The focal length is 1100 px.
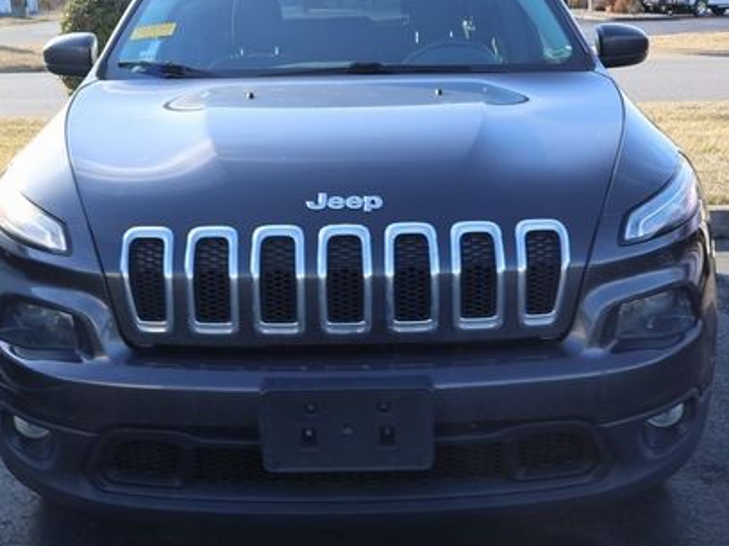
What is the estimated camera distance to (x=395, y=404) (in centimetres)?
254

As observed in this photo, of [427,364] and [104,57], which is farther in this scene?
[104,57]

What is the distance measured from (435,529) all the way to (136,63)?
2221 millimetres

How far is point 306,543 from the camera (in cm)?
327

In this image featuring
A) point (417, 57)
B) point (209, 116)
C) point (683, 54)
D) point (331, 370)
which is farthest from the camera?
point (683, 54)

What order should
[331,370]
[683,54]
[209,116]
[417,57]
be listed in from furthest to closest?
[683,54] → [417,57] → [209,116] → [331,370]

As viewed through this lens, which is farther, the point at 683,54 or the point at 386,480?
the point at 683,54

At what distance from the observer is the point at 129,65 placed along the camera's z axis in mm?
4069

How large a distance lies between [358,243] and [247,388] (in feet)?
1.42

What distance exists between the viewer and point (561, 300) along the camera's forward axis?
8.81ft

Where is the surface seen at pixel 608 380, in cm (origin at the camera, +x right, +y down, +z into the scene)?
(58, 26, 264)

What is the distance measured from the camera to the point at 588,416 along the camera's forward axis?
8.67 ft

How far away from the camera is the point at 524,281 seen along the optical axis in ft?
8.74

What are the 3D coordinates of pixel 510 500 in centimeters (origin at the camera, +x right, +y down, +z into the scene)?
(35, 54, 265)

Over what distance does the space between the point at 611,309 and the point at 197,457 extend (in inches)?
42.2

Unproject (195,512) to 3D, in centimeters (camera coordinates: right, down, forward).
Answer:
(-40, 57, 266)

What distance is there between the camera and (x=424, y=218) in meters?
2.69

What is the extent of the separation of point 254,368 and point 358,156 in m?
0.65

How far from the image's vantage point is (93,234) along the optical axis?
2.75 meters

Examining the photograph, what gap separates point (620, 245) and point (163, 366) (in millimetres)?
1165

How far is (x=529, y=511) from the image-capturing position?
266 cm

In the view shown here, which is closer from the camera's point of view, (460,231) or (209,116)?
(460,231)

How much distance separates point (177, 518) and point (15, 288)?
725mm
